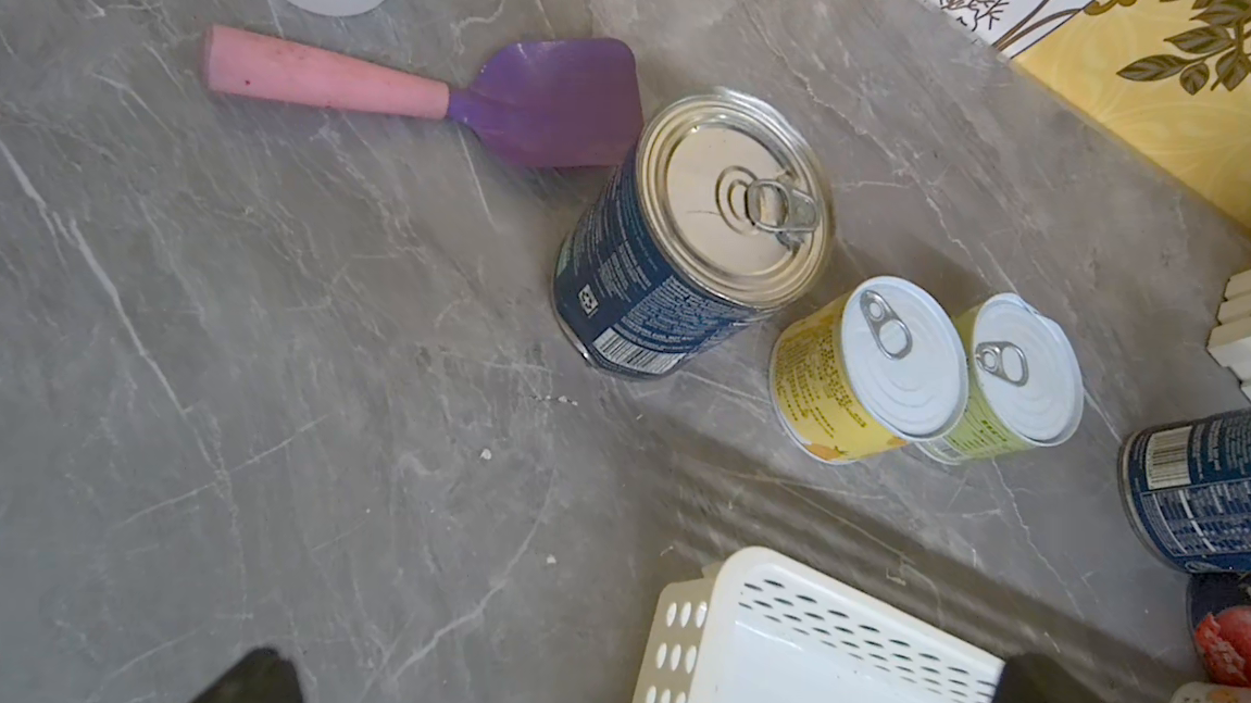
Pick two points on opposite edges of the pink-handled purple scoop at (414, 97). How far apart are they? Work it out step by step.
True size: about 19.6 cm
Opposite edges: (213, 91), (641, 105)
Apparent size = sqrt((641 - 213)^2 + (105 - 91)^2) = 428 px
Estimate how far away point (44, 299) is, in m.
0.270
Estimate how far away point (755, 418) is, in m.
0.375
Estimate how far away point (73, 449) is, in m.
0.259
